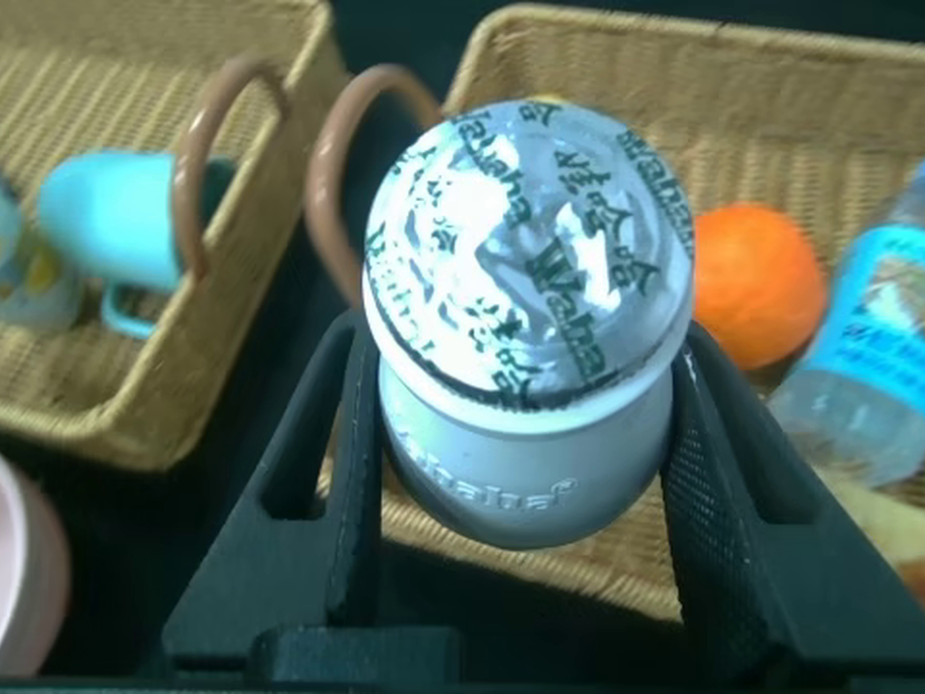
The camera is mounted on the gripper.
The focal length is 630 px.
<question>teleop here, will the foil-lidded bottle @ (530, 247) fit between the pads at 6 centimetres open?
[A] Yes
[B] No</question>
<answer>[A] Yes</answer>
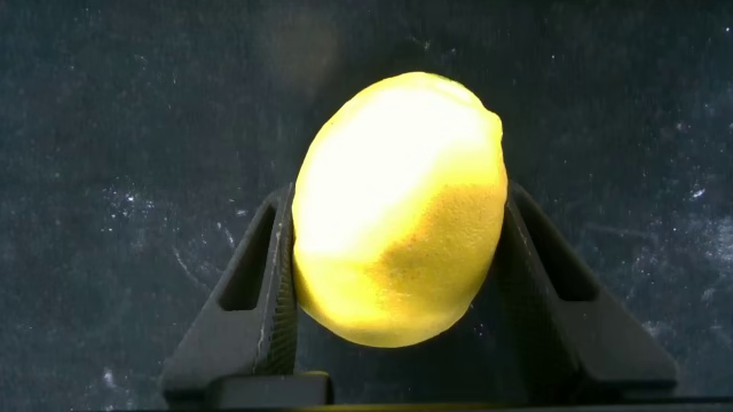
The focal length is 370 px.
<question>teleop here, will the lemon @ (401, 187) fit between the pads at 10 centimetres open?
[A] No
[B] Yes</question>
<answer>[B] Yes</answer>
